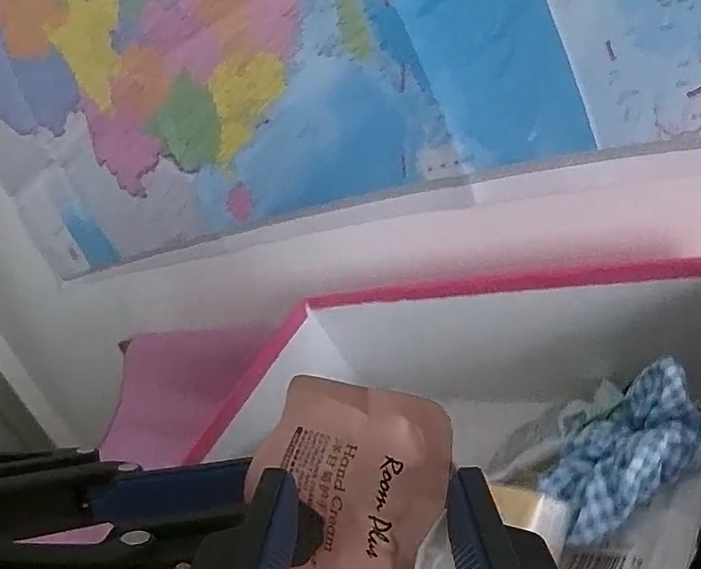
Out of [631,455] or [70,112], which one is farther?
[70,112]

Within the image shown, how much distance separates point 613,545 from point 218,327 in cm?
45.7

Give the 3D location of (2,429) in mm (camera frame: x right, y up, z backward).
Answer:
(-918, -357, -1257)

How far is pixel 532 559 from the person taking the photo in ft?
0.264

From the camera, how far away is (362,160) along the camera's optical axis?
0.345 m

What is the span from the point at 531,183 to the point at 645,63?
0.092 m

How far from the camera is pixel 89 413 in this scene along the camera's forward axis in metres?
1.136

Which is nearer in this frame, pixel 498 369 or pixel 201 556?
pixel 201 556

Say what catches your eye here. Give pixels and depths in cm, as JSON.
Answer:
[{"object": "open pink box", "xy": [537, 281], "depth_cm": 27.0}, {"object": "blue checked cloth", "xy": [630, 438], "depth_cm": 18.2}, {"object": "pink hand-cream pouch", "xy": [362, 429], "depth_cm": 14.2}]

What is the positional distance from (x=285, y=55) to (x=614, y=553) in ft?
1.033

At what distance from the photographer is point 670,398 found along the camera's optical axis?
0.190 metres

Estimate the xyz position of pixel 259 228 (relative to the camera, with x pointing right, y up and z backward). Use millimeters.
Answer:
(-71, 44, -440)

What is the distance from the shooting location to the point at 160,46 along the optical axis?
384 mm

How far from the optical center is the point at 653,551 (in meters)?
0.165

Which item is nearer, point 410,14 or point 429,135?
point 410,14

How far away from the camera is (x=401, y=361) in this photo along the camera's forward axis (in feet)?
1.197

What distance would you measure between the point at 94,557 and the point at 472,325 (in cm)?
24.7

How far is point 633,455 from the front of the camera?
169 mm
